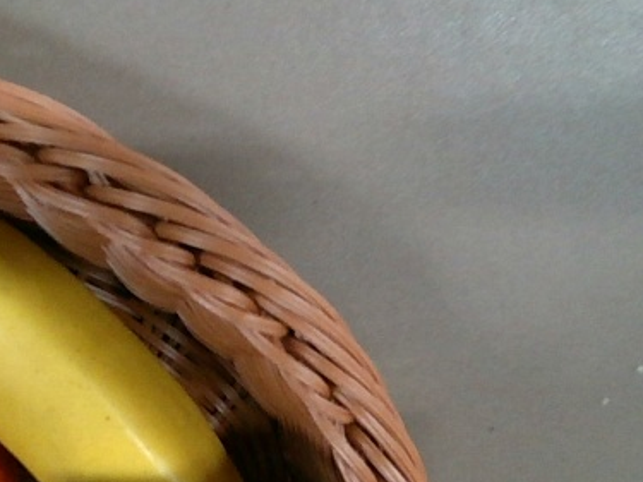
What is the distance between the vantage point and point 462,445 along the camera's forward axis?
20.6 cm

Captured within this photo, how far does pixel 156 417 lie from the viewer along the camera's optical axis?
14.3 centimetres

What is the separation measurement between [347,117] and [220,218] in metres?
0.06

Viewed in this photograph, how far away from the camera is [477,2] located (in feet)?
0.59

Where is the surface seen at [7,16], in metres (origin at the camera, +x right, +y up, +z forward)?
(-0.083, 0.059, 0.171)

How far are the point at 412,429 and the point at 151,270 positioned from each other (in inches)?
4.26

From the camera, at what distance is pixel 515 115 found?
186 mm

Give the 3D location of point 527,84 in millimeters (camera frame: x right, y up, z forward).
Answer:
(55, 42, 185)

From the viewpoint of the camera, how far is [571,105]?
187 mm

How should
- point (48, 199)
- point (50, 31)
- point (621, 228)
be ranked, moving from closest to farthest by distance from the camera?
1. point (48, 199)
2. point (50, 31)
3. point (621, 228)

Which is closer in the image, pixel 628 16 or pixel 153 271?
pixel 153 271

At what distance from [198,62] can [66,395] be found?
93 millimetres

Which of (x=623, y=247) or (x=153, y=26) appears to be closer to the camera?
(x=153, y=26)

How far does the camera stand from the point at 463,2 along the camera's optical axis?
7.07 inches

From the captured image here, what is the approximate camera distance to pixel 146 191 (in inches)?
5.24

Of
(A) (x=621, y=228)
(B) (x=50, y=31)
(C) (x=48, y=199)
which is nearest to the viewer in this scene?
(C) (x=48, y=199)

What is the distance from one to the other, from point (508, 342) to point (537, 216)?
3.8 cm

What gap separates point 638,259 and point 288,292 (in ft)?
0.38

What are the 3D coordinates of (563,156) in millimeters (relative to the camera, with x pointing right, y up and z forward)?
(66, 23, 190)

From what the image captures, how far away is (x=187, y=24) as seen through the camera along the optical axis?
0.575ft

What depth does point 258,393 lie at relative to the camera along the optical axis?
6.80 inches

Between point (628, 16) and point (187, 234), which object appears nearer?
point (187, 234)

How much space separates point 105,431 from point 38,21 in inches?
4.27
